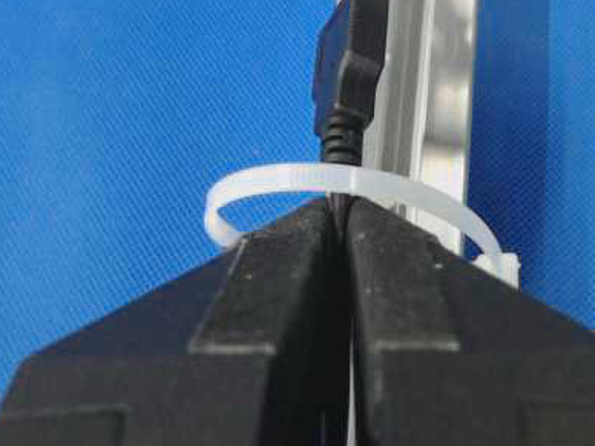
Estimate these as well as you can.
1. Is the black plug seen at x=350, y=66 out past 20 cm from the camera? Yes or no?
No
2. Which one is farther, camera-wise: the spot at x=89, y=388 or the spot at x=132, y=137?
The spot at x=132, y=137
3. Please tell me the depth of the spot at x=589, y=302 as seen from the camera. Measure in centimetres.
~23 cm
4. Of the two, the spot at x=72, y=40 and the spot at x=307, y=281, which one is farther back?
The spot at x=72, y=40
5. Range to the spot at x=416, y=371 in centimetres?
~8 cm
